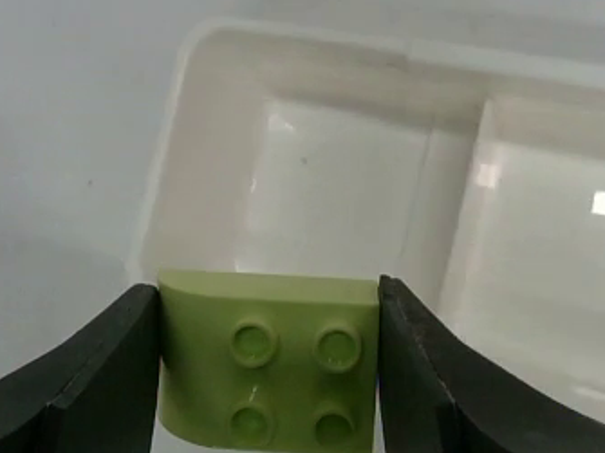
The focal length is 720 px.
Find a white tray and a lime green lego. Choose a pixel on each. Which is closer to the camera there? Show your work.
White tray: pixel (600, 222), depth ≈ 24.0 cm
Lime green lego: pixel (269, 354), depth ≈ 13.5 cm
Compare the depths: 13.5 < 24.0
Closer: lime green lego
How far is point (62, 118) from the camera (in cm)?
32.4
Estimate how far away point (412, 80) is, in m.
0.226
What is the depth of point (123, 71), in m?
0.316
